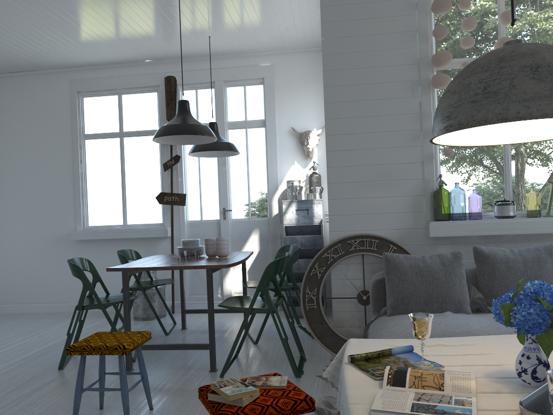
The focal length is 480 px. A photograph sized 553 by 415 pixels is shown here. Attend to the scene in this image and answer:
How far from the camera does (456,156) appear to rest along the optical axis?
171 inches

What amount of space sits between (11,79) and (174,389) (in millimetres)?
5943

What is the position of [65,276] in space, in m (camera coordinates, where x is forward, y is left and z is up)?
(7.25, 3.19, -0.91)

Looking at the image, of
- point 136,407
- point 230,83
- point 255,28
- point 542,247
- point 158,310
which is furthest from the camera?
point 230,83

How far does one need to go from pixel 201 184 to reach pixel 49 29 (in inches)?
107

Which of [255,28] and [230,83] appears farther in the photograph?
[230,83]

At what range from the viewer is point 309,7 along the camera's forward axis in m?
5.45

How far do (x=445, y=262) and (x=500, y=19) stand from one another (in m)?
2.17

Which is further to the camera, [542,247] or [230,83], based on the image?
[230,83]

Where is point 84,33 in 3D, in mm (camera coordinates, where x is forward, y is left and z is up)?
(5902, 2366, 2254)

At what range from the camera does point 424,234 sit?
14.1 ft

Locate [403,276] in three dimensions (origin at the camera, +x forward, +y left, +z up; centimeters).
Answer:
(372, -98, -47)

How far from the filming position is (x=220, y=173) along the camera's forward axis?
22.7 ft

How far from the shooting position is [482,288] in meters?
3.73

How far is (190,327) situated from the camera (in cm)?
587

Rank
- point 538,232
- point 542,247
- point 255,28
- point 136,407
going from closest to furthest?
1. point 136,407
2. point 542,247
3. point 538,232
4. point 255,28

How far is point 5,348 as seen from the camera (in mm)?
5216

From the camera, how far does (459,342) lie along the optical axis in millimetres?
2224

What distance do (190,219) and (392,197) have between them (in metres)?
3.58

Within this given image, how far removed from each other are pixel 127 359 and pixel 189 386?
2.52ft

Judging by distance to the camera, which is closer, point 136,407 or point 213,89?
point 136,407

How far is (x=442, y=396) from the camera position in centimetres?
151

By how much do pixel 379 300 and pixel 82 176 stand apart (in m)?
5.19
